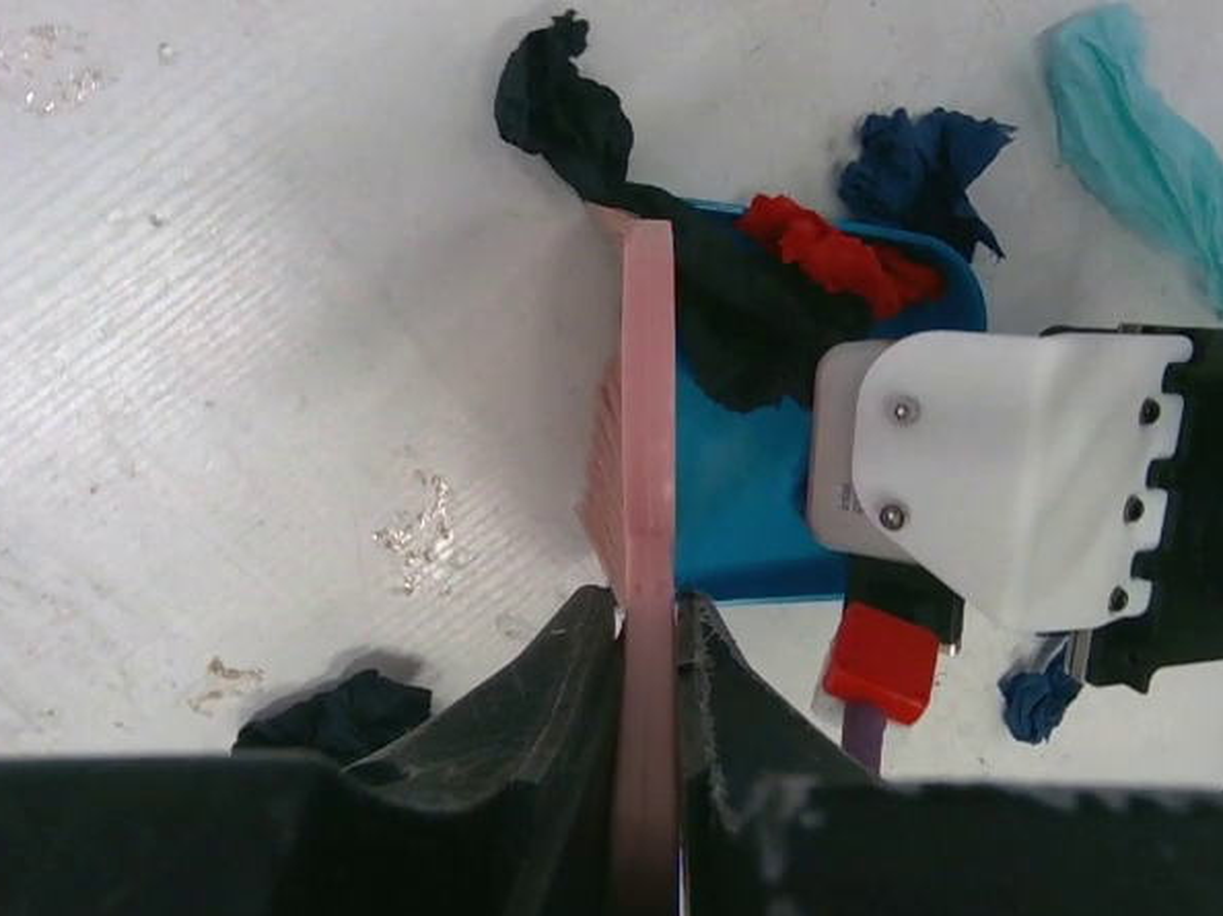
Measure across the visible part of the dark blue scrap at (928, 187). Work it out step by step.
Physical size: about 3.5 cm
Endpoints: (919, 230), (946, 110)
Apparent size = sqrt((946 - 919)^2 + (230 - 110)^2) = 123 px
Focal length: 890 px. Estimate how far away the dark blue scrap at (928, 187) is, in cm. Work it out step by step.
Depth = focal length * physical size / apparent size = 890 * 3.5 / 123 = 25.3 cm
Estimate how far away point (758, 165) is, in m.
0.266
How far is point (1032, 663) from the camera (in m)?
0.364
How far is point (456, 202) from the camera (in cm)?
24.0
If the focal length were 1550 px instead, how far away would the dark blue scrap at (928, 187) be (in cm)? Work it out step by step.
Depth = focal length * physical size / apparent size = 1550 * 3.5 / 123 = 44.1 cm
